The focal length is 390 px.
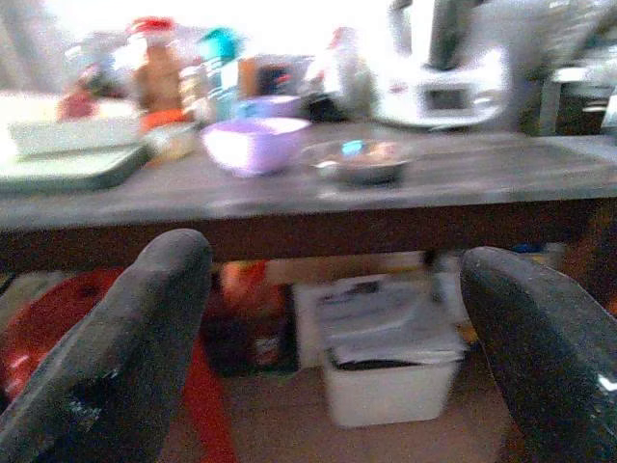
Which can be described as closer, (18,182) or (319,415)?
(18,182)

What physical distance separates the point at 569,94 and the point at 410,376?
0.761 m

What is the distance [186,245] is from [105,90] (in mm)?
938

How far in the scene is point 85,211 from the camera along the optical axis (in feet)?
1.462

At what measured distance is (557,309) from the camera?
0.069 m

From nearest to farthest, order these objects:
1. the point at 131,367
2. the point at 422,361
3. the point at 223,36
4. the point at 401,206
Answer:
the point at 131,367 → the point at 401,206 → the point at 223,36 → the point at 422,361

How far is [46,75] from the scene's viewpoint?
0.988 meters

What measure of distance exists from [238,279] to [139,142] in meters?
0.512

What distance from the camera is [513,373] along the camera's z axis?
78mm

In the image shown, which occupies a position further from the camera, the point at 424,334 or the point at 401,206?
the point at 424,334

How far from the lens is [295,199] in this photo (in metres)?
0.461

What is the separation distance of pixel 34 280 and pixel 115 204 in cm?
72.2

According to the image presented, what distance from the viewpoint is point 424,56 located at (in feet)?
2.768

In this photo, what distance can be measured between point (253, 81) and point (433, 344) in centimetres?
76.4

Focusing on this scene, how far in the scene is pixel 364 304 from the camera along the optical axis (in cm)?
101.0

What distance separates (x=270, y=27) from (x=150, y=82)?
33.3cm

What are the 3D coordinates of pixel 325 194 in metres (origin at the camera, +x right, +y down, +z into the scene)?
(0.016, -0.045, 0.475)

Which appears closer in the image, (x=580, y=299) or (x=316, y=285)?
(x=580, y=299)

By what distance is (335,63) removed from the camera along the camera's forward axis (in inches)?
37.84

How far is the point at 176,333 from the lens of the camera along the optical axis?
0.078m

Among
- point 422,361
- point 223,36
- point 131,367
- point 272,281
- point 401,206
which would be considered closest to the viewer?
point 131,367

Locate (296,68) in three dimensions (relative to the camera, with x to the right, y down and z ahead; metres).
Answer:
(-0.041, -0.417, 1.003)

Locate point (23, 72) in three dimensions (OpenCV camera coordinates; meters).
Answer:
(-0.715, -0.392, 0.960)
